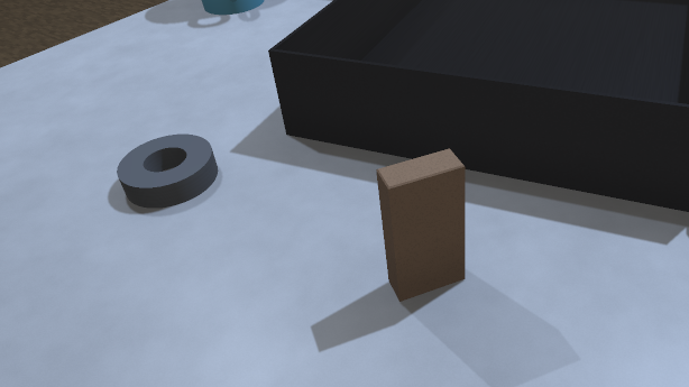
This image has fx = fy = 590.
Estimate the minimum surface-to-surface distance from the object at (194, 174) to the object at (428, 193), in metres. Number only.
0.172
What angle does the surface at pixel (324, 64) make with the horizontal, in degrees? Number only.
89
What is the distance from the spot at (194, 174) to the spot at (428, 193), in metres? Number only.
0.207
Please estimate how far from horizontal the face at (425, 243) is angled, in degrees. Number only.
90
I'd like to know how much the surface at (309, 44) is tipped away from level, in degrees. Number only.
90
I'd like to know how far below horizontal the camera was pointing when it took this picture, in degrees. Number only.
38
